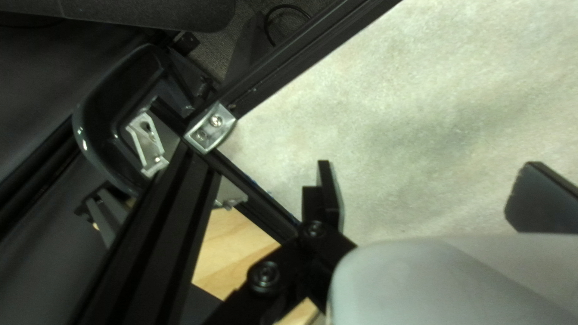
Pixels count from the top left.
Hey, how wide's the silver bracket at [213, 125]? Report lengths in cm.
2.2 cm

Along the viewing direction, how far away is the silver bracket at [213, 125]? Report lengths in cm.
22.6 cm

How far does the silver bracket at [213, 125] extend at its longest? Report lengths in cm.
3.4 cm

